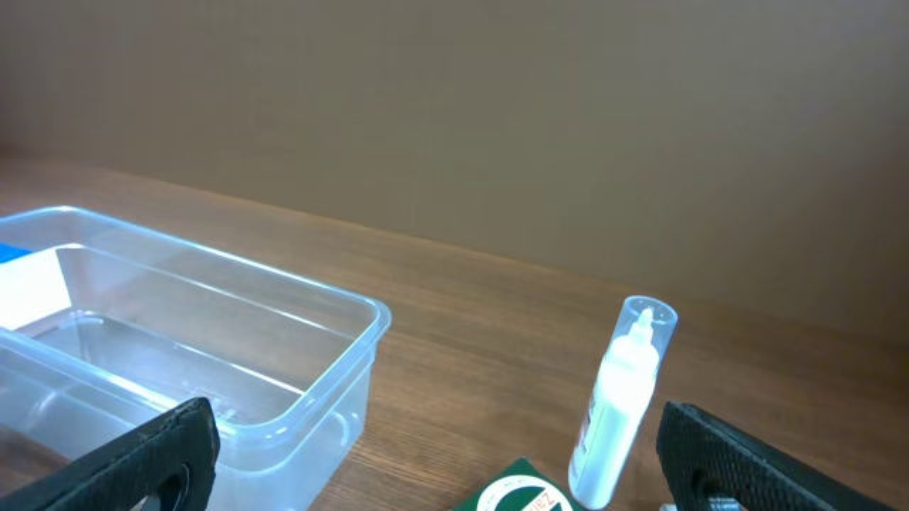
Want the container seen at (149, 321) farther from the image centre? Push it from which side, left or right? right
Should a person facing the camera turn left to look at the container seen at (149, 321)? no
